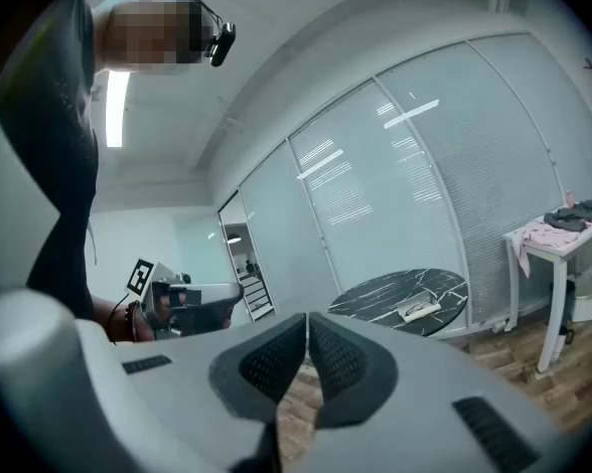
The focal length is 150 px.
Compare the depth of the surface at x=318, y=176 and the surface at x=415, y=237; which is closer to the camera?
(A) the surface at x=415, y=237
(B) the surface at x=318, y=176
(A)
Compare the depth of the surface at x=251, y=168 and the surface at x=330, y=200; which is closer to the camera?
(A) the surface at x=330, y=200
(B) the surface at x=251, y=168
(A)
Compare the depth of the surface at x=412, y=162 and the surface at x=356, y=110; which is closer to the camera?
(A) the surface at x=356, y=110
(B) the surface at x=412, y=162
(B)
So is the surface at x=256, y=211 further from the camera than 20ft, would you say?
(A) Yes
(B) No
(B)
